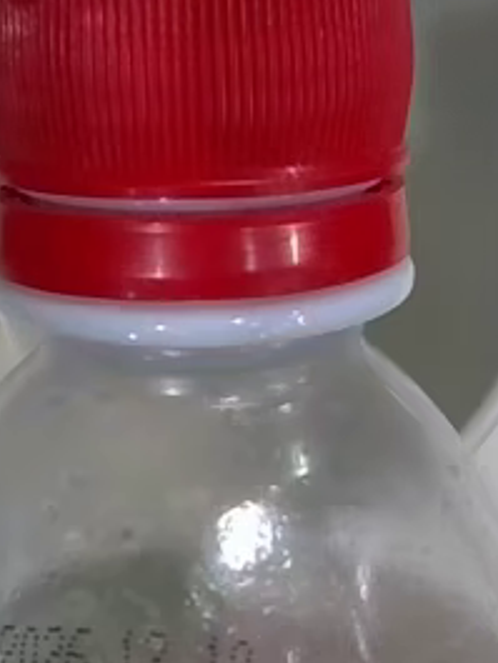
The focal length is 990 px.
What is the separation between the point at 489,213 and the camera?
0.878 ft

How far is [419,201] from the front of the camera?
29.9 cm

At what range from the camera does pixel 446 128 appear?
281 mm

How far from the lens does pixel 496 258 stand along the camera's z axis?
262 mm

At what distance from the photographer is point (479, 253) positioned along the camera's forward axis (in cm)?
26.9

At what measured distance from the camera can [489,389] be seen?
0.24 meters

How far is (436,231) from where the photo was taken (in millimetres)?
290

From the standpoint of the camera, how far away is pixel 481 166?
27.0cm
